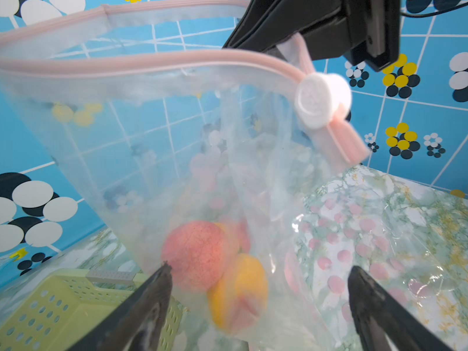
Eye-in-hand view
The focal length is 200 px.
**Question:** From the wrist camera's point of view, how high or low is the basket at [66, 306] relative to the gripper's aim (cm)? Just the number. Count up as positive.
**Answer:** -25.1

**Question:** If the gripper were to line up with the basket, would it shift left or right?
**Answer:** left

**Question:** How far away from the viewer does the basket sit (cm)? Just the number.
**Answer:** 32.3

